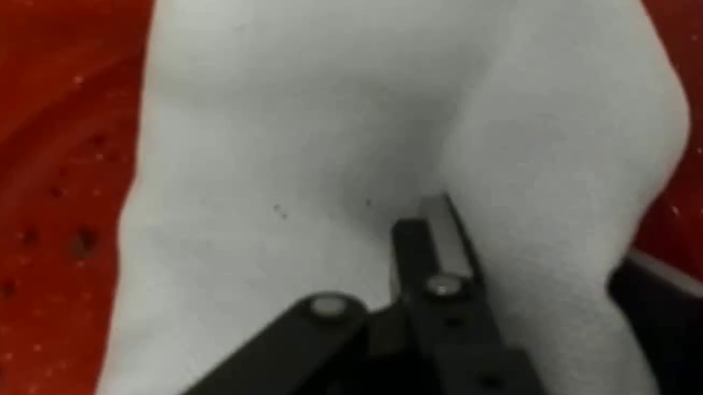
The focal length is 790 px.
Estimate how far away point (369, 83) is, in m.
0.16
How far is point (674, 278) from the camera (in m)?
0.14
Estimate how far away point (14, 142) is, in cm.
17.0
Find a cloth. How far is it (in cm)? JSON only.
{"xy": [403, 51], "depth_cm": 15.7}
